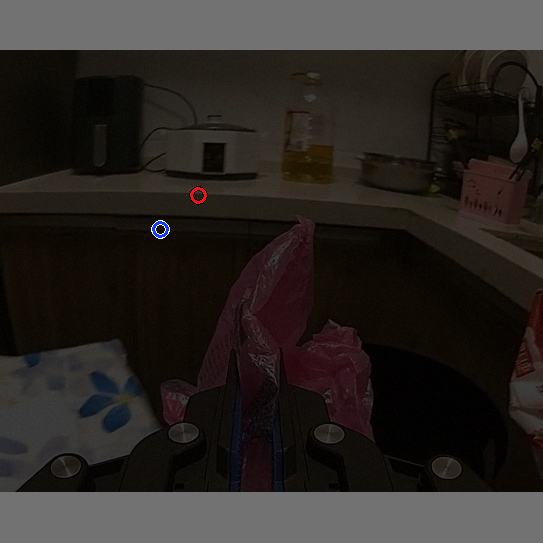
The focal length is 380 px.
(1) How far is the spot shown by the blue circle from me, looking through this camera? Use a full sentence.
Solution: The depth of the spot shown by the blue circle is 77.2 cm.
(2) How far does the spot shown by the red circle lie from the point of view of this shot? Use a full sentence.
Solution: Seen from the camera, the spot shown by the red circle lies at a depth of 74.6 cm.
